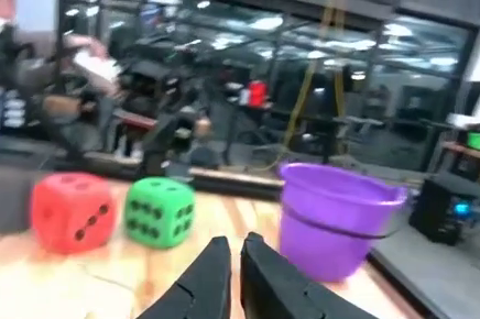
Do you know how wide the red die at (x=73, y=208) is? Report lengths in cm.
Something like 10.3 cm.
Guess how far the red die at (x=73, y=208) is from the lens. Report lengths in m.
Close to 0.427 m.
